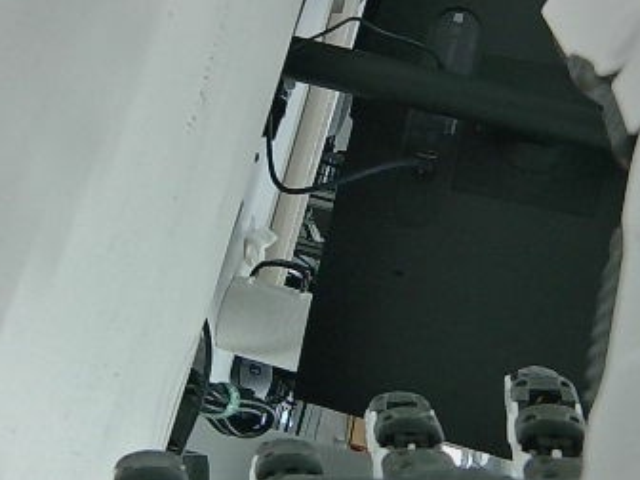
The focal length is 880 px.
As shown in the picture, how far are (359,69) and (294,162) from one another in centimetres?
35.2

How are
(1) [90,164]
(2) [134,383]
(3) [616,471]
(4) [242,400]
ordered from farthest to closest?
1. (4) [242,400]
2. (2) [134,383]
3. (1) [90,164]
4. (3) [616,471]

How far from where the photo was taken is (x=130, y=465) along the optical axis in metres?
0.164

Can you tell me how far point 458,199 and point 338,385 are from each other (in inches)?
7.47

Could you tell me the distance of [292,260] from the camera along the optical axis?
0.995 m

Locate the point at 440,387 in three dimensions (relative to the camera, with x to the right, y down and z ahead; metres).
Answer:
(0.101, 0.123, 0.734)

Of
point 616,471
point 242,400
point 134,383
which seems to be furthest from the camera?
point 242,400

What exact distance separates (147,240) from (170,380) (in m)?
0.128

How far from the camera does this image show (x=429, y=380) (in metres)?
0.737

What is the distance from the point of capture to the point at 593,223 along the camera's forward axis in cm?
70.8

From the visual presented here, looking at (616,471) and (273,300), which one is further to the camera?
(273,300)

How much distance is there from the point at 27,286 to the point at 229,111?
20.5cm

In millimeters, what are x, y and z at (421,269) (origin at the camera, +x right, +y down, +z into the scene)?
(86, 25, 741)

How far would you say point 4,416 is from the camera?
0.305 meters

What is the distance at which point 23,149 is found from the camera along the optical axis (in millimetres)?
270

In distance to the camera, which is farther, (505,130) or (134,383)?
(505,130)

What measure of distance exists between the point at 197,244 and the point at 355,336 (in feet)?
0.976

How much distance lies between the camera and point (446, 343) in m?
0.734

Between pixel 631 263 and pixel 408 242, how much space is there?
25.53 inches

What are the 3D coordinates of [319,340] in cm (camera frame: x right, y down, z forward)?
(-0.1, 8.7, 76.6)

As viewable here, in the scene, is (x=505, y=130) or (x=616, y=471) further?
(x=505, y=130)

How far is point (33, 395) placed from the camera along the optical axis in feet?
1.059

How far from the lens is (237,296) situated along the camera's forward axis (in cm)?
89.5
